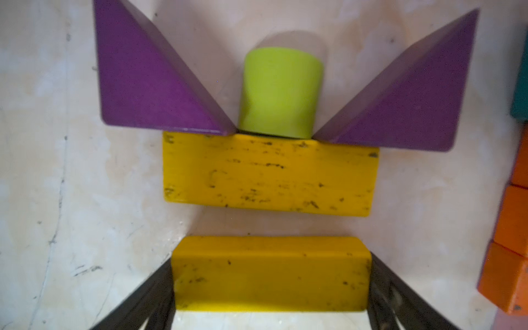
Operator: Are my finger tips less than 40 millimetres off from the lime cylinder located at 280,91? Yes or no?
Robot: No.
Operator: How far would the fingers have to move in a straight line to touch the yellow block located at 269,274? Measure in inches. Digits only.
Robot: 0.6
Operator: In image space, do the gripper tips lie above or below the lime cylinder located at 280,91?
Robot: Below.
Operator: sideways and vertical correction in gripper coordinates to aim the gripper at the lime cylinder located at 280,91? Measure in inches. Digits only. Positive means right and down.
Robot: 0.2, -3.1
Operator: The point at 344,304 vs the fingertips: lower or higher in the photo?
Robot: Lower.
